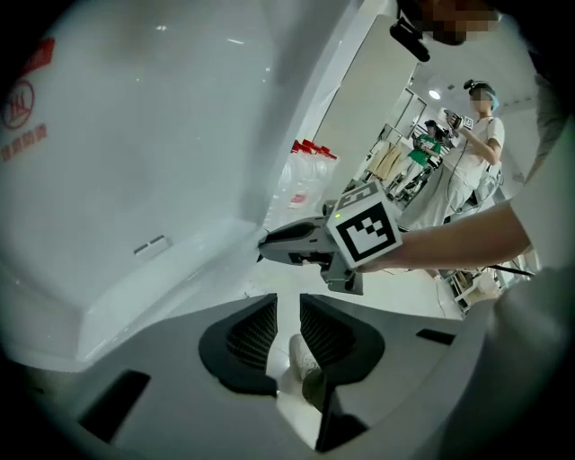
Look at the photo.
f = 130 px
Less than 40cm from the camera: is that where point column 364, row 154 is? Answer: No
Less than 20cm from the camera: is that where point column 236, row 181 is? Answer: Yes
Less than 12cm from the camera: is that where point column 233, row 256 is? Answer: No
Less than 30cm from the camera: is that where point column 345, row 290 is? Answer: Yes
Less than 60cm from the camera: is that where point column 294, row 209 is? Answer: No
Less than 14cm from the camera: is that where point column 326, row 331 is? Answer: Yes
